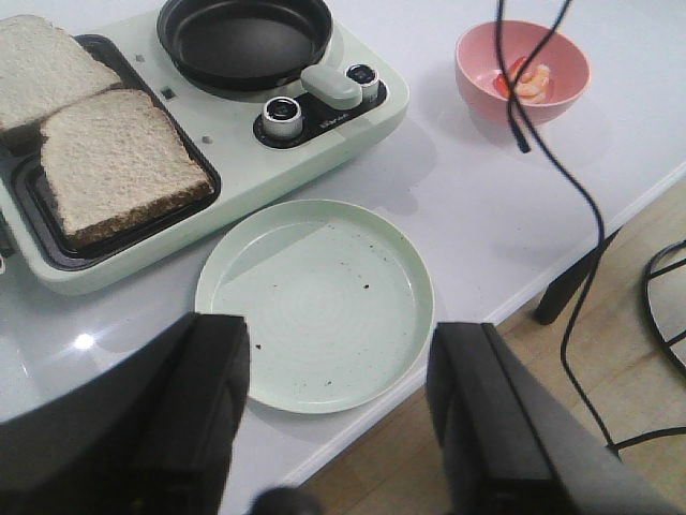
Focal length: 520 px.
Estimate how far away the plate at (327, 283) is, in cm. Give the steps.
True span ≈ 17.9 cm
Edges: (264, 210), (377, 395)
Apparent span = √((377 − 264)² + (395 − 210)²) = 217 px
Distance from the camera = focal length × true span / apparent span = 520 × 17.9 / 217 = 42.9 cm
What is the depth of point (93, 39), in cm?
50.7
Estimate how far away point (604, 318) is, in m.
1.324
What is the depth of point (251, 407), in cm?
38.2
